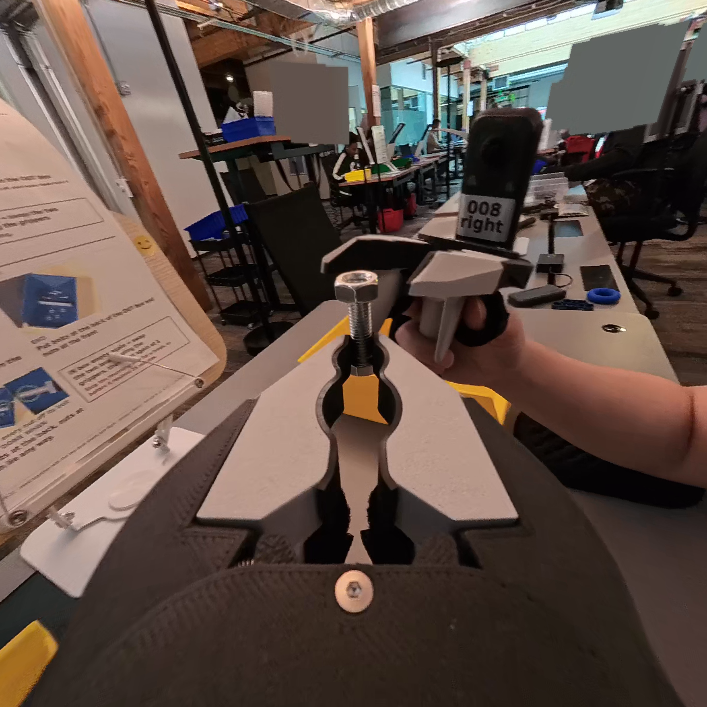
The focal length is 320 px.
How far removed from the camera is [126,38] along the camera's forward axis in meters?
4.13

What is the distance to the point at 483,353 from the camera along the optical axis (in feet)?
0.81

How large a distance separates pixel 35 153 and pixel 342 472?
488mm

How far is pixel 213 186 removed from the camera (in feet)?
6.06

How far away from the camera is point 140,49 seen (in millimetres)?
4268

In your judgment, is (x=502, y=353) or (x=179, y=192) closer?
(x=502, y=353)

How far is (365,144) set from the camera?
2.96m

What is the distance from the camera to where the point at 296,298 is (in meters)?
1.07

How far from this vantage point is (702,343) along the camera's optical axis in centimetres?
157.7

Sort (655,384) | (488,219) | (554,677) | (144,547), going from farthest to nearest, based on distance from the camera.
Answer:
(655,384) > (488,219) > (144,547) > (554,677)

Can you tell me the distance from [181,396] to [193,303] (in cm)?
13.2

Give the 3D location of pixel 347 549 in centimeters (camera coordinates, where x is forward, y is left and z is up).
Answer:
(33.9, 0.5, -21.1)

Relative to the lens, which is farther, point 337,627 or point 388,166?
point 388,166

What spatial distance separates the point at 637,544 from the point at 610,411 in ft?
0.45

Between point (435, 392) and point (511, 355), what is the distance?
184 mm

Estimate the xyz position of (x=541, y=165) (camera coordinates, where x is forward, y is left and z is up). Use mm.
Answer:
(2132, -1236, 1228)

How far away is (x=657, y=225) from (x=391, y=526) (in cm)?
223.5

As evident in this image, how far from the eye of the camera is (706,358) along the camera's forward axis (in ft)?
4.89

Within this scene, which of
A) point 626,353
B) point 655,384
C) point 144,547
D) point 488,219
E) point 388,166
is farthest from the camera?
point 388,166

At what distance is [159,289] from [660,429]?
0.56m

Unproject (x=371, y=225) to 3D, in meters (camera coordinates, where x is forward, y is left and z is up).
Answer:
(4.062, -0.233, 1.573)

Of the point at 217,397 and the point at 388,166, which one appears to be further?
the point at 388,166

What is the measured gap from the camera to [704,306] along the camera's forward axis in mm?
1854
